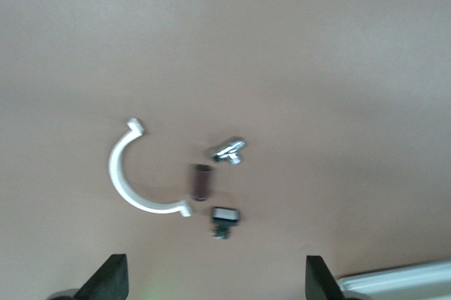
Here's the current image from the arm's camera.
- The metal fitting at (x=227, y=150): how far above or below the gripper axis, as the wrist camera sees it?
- The metal fitting at (x=227, y=150) is 0.044m up.
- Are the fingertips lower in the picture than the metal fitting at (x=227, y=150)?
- Yes.
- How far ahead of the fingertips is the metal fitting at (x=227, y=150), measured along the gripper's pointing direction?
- Around 0.357m forward.
